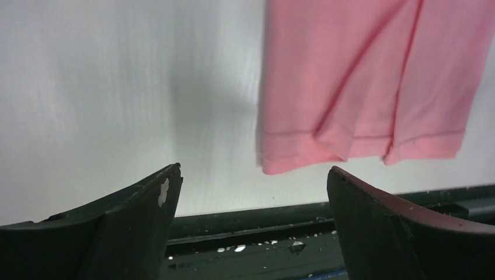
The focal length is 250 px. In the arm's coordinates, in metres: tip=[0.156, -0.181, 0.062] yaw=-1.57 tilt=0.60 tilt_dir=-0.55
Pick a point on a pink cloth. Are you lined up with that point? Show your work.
Pink cloth: pixel (375, 62)
Going straight down, the gripper lands at: (229, 142)
Gap right in the image ≈ 0.124 m
Gap up in the image ≈ 0.057 m
Image right, in the arm's axes = (cos(yaw), sin(yaw)) = (cos(-1.57), sin(-1.57)) = (0.001, -1.000)
Image up, in the arm's axes = (-sin(yaw), cos(yaw)) = (1.000, 0.001)
Move = gap right × image right + gap up × image up = 0.124 × (0.001, -1.000) + 0.057 × (1.000, 0.001) = (0.057, -0.124) m
Target = tip + move = (0.156, -0.181) + (0.057, -0.124) = (0.213, -0.305) m
Distance to move = √(0.057² + (-0.124)²) = 0.136 m
Lined up (within 0.02 m)? 0.136 ≥ 0.02, so no
